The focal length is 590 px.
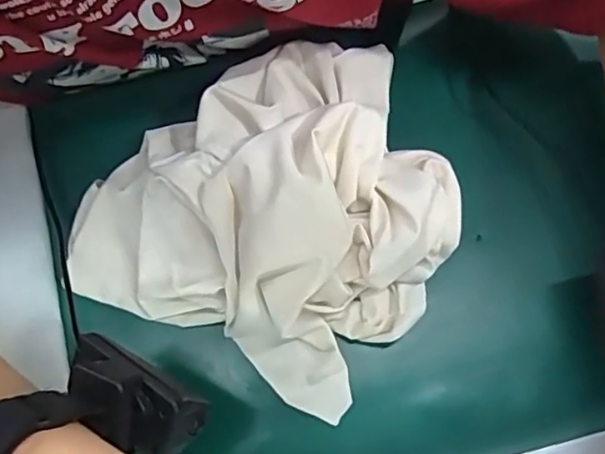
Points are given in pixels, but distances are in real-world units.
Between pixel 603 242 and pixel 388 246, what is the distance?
0.14 m

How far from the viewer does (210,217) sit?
1.066ft

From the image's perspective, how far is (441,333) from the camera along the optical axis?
14.31 inches

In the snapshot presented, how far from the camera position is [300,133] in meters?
0.32

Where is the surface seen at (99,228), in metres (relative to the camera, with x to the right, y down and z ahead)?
(-0.127, 0.001, 0.363)

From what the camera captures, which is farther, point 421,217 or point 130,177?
point 130,177

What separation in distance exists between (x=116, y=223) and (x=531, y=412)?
27.0cm

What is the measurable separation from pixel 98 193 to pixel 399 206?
186 mm

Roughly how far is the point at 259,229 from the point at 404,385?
133mm

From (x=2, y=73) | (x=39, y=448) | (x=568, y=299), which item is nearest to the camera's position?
(x=39, y=448)

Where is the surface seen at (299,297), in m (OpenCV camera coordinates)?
(-0.001, 0.038, 0.314)

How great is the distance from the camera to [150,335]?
35.5 centimetres

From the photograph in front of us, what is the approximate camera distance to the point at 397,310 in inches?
13.29

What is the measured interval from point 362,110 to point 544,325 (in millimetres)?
169

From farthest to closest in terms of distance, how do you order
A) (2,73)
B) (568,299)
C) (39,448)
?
(568,299), (2,73), (39,448)

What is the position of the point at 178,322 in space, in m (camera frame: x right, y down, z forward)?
(-0.075, 0.058, 0.352)

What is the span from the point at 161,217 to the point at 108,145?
0.11 meters

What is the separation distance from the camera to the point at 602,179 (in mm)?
379

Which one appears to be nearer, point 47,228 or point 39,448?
point 39,448

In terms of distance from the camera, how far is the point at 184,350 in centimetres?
35.1

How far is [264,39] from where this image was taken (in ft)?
1.25

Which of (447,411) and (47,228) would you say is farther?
(47,228)

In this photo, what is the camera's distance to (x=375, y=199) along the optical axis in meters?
0.33
